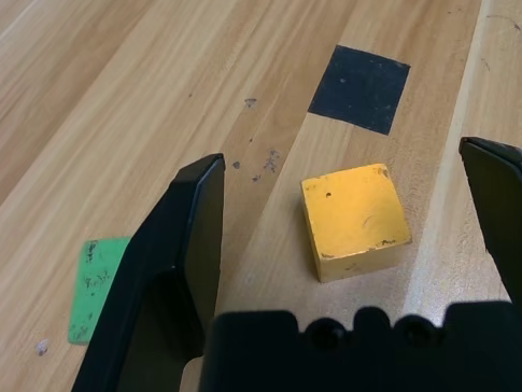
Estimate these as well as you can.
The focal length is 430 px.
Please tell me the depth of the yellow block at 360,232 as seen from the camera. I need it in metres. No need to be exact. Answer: 0.18 meters
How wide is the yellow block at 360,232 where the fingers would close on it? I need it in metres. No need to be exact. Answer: 0.04 meters
